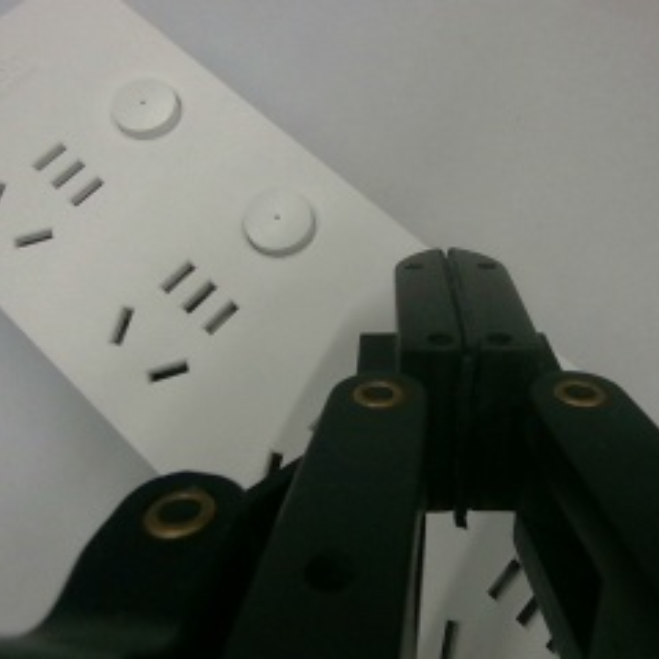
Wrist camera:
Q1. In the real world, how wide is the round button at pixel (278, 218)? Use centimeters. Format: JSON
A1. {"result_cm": 1.5}

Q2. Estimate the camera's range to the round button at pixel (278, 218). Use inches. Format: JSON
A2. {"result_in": 4.9}

